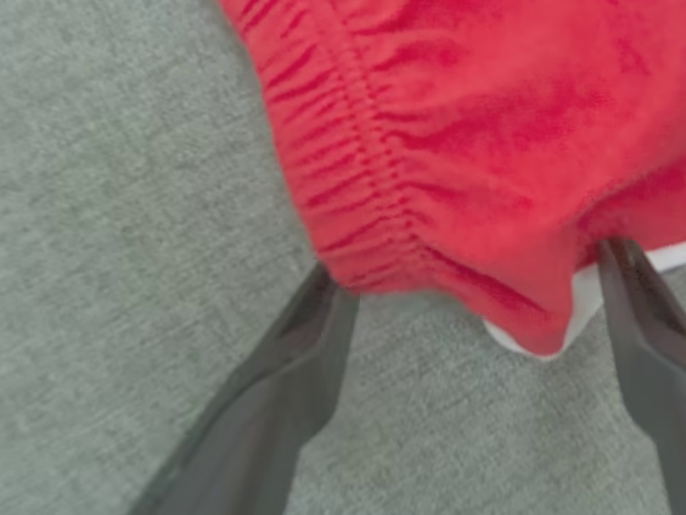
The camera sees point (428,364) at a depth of 10.4 cm.
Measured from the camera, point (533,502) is 10.6 cm away.
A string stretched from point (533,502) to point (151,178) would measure 8.6 cm.
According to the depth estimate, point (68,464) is 10.6 cm from the camera.
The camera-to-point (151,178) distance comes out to 10.6 cm.
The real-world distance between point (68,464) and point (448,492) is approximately 6.0 cm.
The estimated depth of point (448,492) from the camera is 10.5 cm.
